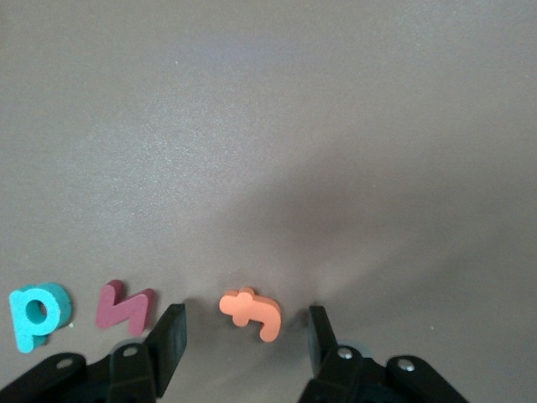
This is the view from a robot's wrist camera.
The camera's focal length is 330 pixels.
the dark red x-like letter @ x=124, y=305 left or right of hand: left
